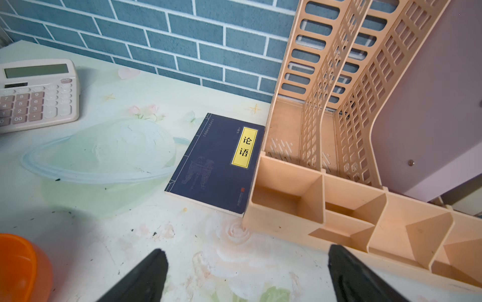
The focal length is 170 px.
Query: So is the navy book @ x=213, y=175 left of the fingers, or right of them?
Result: left
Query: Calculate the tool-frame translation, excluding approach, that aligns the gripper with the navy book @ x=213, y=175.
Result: Left by 0.054 metres and down by 0.072 metres
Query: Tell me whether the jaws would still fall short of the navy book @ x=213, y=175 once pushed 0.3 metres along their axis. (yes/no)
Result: No
